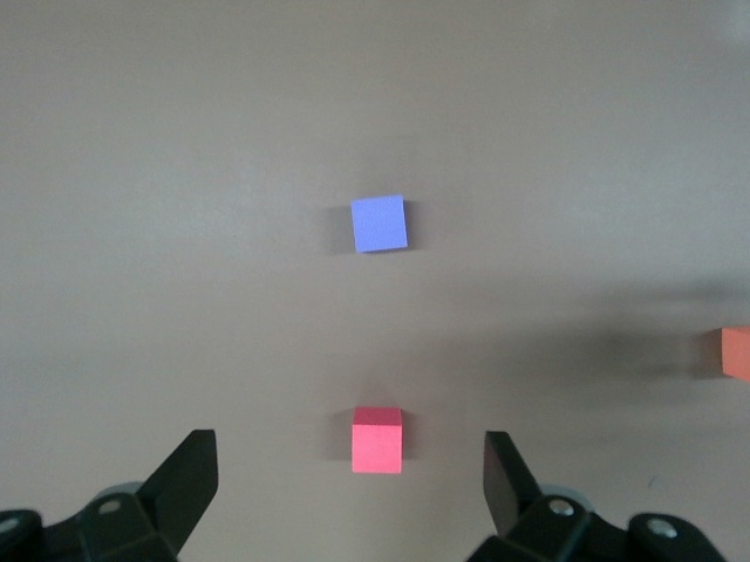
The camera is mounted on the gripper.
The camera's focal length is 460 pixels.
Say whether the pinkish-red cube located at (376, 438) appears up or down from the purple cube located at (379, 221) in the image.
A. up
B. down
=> B.
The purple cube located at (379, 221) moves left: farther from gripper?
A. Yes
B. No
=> B.
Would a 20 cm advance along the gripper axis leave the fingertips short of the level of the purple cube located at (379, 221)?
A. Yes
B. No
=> A.
